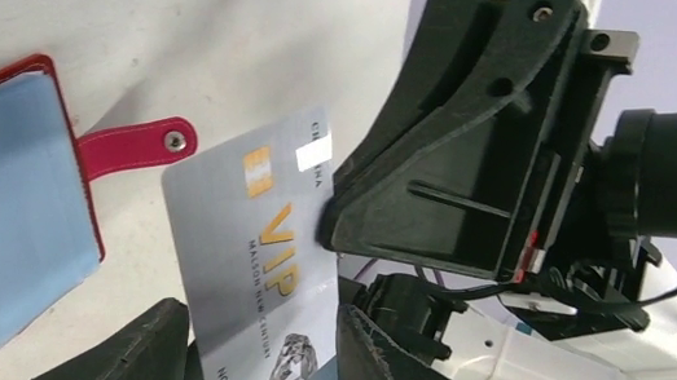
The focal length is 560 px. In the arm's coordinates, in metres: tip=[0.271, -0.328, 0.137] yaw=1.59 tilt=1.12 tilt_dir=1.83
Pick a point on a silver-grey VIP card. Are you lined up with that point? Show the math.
Silver-grey VIP card: at (247, 190)
Where the gripper would land if lowered vertically: (241, 307)
Offset right in the image ≈ 0.009 m
Offset up in the image ≈ 0.032 m
Image right, in the arm's axes = (cos(yaw), sin(yaw)) = (cos(1.59), sin(1.59)) = (-0.019, 1.000)
Image up, in the arm's axes = (-sin(yaw), cos(yaw)) = (-1.000, -0.019)
Move = offset right × image right + offset up × image up = 0.009 × (-0.019, 1.000) + 0.032 × (-1.000, -0.019) = (-0.032, 0.008) m
Goal = tip + move = (0.271, -0.328) + (-0.032, 0.008) = (0.239, -0.320) m
Length of the move = √((-0.032)² + 0.008²) = 0.033 m
Lined up (within 0.02 m)? 0.033 ≥ 0.02, so no
